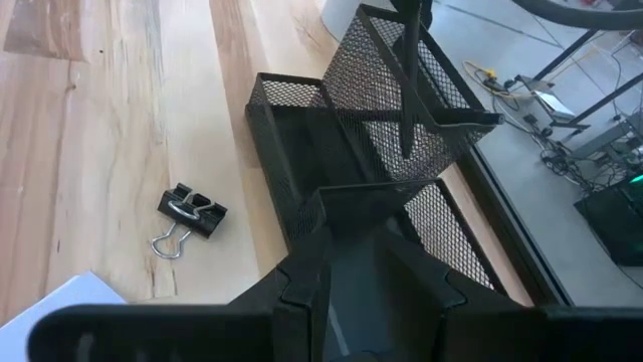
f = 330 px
The sideways direction that takes the gripper toward the black clip at (191, 213) is left.
The black pen at (408, 81), when compared with the black clip at (191, 213) in the photo, sits on the right.
Sliding the black clip at (191, 213) over to the black pen at (408, 81) would move it in the image in this vertical direction: up.
